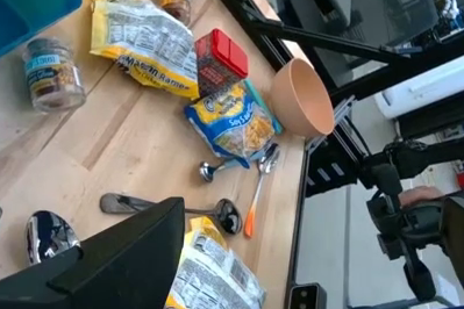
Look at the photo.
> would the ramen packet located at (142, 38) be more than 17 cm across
no
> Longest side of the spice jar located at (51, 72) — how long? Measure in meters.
0.064 m
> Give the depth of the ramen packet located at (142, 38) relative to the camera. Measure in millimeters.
403 mm
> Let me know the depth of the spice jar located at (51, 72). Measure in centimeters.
31.1 cm
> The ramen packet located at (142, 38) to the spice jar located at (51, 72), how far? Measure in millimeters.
114 mm
